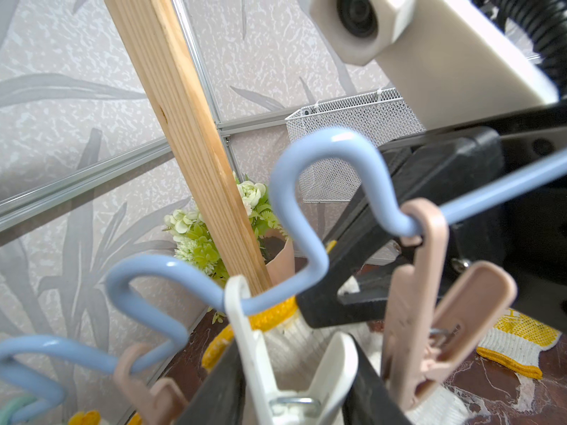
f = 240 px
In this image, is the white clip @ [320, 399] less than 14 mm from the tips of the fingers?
No.
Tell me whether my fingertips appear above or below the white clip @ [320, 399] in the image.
Above.
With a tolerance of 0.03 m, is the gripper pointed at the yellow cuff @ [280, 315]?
Yes.
